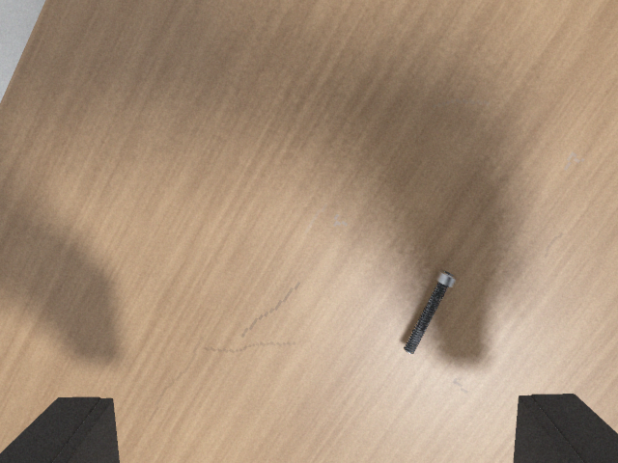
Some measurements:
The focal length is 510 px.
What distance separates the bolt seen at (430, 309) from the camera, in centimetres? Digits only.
12.3
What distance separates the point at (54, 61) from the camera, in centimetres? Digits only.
11.6
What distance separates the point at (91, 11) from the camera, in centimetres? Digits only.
11.4
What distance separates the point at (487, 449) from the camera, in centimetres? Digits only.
13.5
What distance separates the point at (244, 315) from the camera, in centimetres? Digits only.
12.9
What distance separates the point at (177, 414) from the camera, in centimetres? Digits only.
13.5
